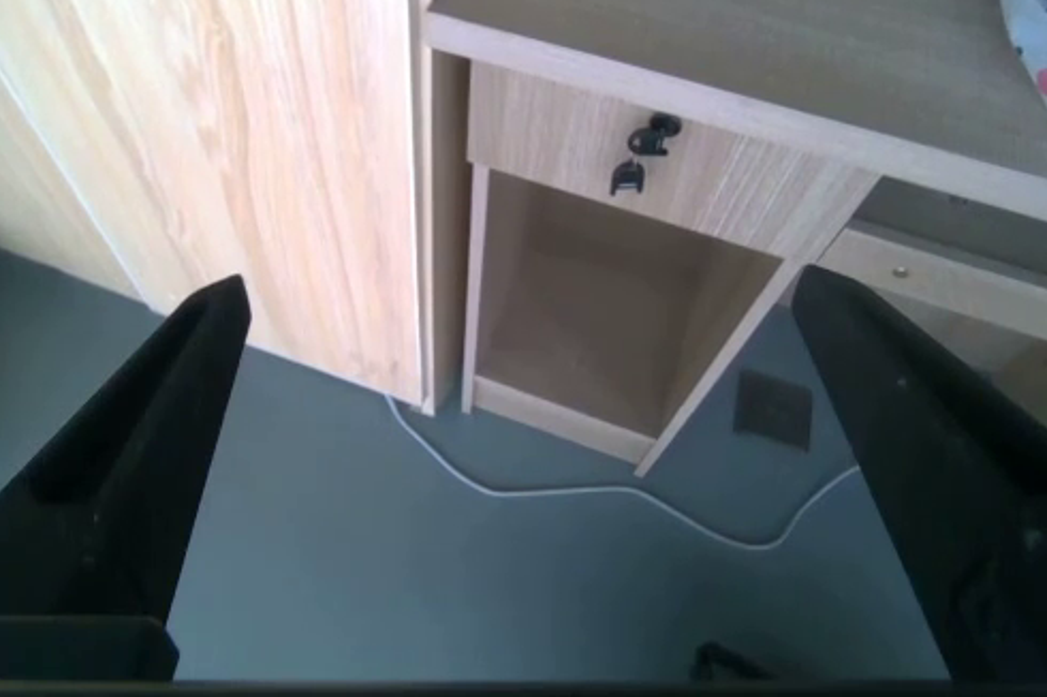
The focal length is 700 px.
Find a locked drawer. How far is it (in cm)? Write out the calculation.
Position in the image: (755, 193)
Opposite edges: (471, 113), (845, 219)
Size in pixels = sqrt((845 - 471)^2 + (219 - 113)^2) = 389 px
Real size ≈ 28.2 cm
Distance = focal length * real size / size in pixels = 700 * 28.2 / 389 = 50.7 cm
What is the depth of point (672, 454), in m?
1.046
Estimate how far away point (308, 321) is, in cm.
86.0
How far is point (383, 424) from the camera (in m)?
1.048
